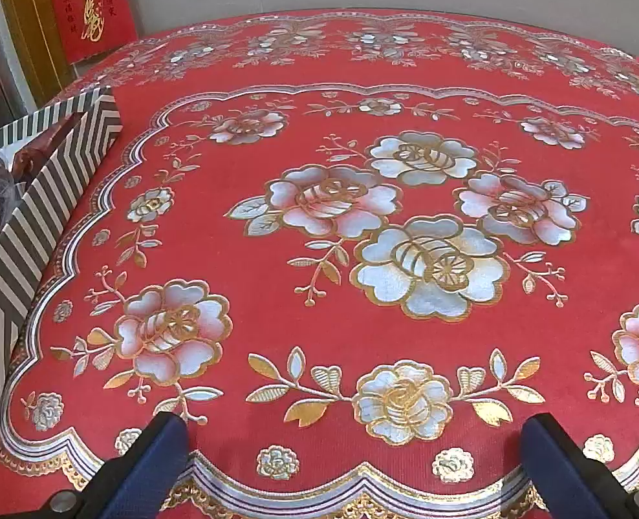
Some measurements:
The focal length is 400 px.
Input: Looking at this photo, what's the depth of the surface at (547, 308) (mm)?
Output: 133 millimetres
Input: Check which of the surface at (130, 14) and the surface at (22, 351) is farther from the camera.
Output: the surface at (130, 14)
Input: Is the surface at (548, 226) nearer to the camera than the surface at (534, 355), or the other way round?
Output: the surface at (534, 355)
